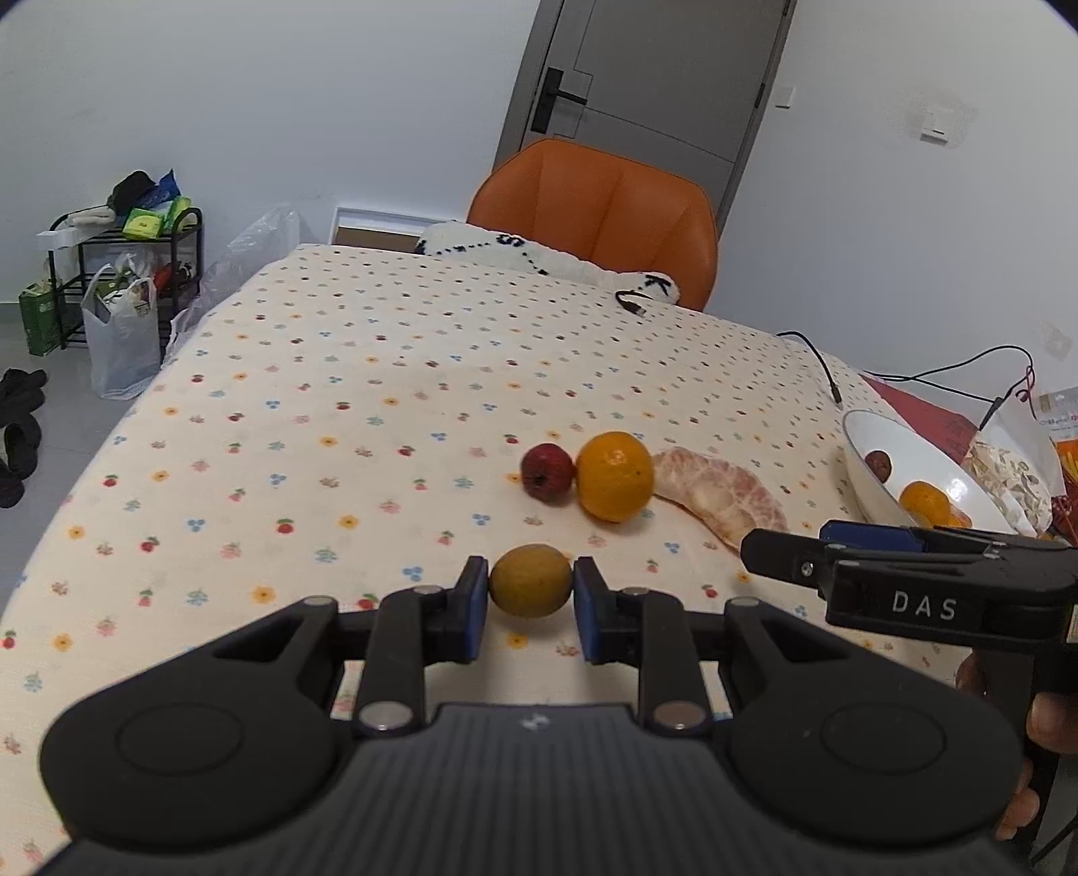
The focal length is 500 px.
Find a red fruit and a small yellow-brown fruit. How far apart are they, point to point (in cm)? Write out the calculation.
Red fruit: pixel (545, 472), depth ≈ 22.0 cm
Small yellow-brown fruit: pixel (530, 580), depth ≈ 14.8 cm
Difference in the image plane ≈ 3.0 cm
Depth difference = 22.0 - 14.8 = 7.2 cm
Total distance = √(difference in the image plane² + depth difference²) = √(3.0² + 7.2²) = 7.8 cm
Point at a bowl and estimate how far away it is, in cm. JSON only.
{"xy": [924, 457], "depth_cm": 35.3}
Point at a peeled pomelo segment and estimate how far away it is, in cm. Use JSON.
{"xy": [722, 495], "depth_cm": 24.5}
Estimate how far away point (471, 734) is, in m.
0.056
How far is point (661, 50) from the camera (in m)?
1.260
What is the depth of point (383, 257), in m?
0.458
